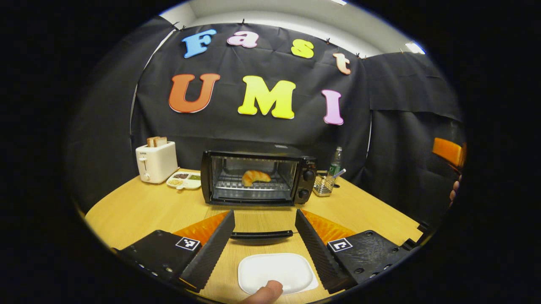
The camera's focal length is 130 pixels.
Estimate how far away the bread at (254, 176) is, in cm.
40.9
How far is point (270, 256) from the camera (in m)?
0.192
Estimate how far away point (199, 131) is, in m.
0.638
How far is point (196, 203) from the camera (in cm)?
34.2
